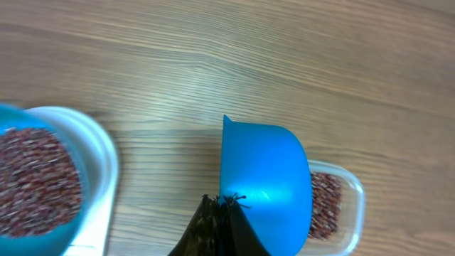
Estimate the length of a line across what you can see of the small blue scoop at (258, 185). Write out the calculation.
Physical span ≈ 4.4 cm
Edges: (220, 184), (311, 188)
Span in pixels = √((311 − 220)² + (188 − 184)²) = 91 px
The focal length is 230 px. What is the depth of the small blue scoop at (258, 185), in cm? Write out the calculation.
Depth = focal length × physical span / span in pixels = 230 × 4.4 / 91 = 11.1 cm
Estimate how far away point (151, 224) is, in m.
0.314
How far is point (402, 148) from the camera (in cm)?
37.8
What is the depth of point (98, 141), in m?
0.271
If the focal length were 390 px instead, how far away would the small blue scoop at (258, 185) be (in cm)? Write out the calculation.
Depth = focal length × physical span / span in pixels = 390 × 4.4 / 91 = 18.9 cm
